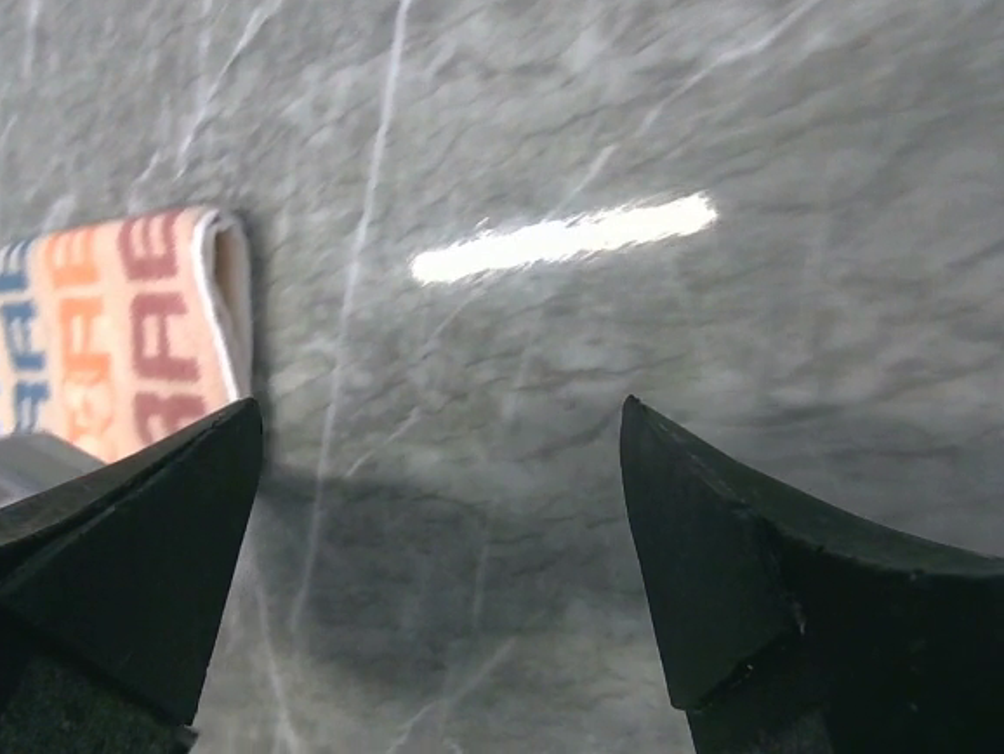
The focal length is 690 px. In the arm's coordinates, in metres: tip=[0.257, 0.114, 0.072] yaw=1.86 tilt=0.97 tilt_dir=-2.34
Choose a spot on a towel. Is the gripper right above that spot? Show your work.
Towel: pixel (103, 336)
Where the gripper would land: (571, 384)
Gap right in the image ≈ -0.213 m
Gap up in the image ≈ 0.007 m
Image right, in the arm's axes = (cos(yaw), sin(yaw)) = (cos(1.86), sin(1.86)) = (-0.285, 0.958)
Image up, in the arm's axes = (-sin(yaw), cos(yaw)) = (-0.958, -0.285)
Move = gap right × image right + gap up × image up = -0.213 × (-0.285, 0.958) + 0.007 × (-0.958, -0.285) = (0.054, -0.206) m
Goal = tip + move = (0.257, 0.114) + (0.054, -0.206) = (0.311, -0.092) m
Distance to move = √(0.054² + (-0.206)²) = 0.213 m
Lined up (within 0.02 m)? 0.213 ≥ 0.02, so no
